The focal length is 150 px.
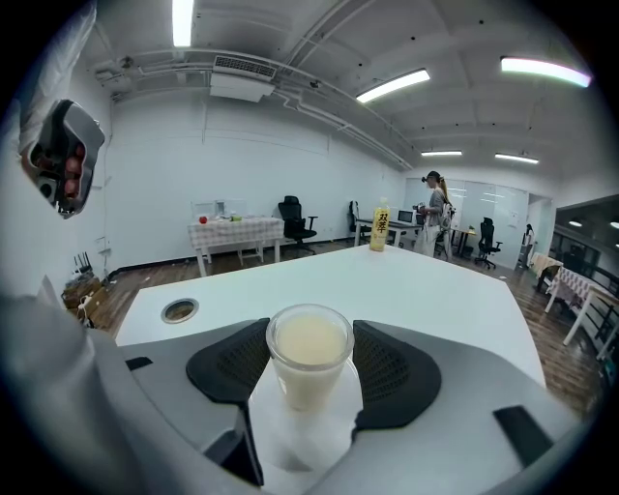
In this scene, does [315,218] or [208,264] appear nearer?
[208,264]

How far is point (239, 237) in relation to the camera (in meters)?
1.46

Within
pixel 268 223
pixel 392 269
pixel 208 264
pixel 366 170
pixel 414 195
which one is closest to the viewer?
pixel 392 269

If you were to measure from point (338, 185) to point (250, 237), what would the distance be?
2687 millimetres

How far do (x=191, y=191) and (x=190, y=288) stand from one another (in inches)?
98.82

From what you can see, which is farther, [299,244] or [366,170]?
[366,170]

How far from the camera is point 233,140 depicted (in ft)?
6.43

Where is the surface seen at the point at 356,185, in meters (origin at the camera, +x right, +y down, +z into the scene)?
(1.272, -1.747, 3.683)

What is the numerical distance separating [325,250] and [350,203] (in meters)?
1.59

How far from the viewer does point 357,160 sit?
3472mm

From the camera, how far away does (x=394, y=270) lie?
1.261 ft

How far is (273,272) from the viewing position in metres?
0.35

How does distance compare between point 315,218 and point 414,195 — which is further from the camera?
point 414,195

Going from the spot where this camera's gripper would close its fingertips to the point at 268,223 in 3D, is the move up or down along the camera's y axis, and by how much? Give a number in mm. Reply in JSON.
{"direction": "up", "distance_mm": 343}

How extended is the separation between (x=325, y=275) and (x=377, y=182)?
15.912ft

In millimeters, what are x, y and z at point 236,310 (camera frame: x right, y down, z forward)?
(-116, 98, 207)

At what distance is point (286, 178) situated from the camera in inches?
104.76

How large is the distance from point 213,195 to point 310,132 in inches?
92.04

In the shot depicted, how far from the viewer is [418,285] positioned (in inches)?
11.83

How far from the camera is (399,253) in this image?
529 millimetres

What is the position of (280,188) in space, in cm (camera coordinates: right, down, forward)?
(-56.9, -117.6, 264.8)

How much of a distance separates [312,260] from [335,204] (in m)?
3.31

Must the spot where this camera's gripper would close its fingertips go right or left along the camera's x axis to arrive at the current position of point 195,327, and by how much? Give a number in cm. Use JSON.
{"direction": "left", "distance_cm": 15.3}

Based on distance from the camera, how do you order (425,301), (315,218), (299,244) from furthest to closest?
(315,218), (299,244), (425,301)

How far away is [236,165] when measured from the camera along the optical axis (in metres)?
2.12

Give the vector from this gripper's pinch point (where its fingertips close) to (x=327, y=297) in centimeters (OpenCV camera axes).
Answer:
(4.0, 3.6, 15.4)

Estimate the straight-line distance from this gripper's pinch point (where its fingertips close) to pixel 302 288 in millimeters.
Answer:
182
